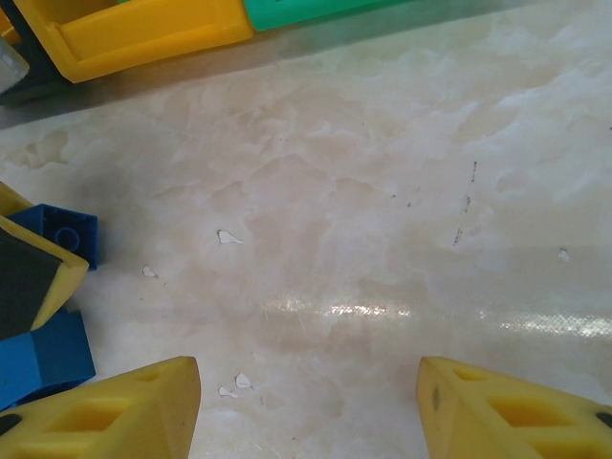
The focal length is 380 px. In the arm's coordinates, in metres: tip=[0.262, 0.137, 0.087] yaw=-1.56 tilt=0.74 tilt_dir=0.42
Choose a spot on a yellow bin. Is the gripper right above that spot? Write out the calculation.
Yellow bin: at (94, 38)
Spot straight below the gripper: (368, 350)
Offset right in the picture ~ -0.133 m
Offset up in the picture ~ 0.160 m
Picture right, in the arm's axes = (cos(yaw), sin(yaw)) = (cos(-1.56), sin(-1.56)) = (0.011, -1.000)
Picture up, in the arm's axes = (-sin(yaw), cos(yaw)) = (1.000, 0.011)
Move = offset right * picture right + offset up * picture up = -0.133 * (0.011, -1.000) + 0.160 * (1.000, 0.011) = (0.159, 0.135) m
Target = tip + move = (0.262, 0.137) + (0.159, 0.135) = (0.421, 0.272) m
Distance to move = sqrt(0.159**2 + 0.135**2) = 0.209 m
Lined up (within 0.02 m)? 0.209 >= 0.02, so no
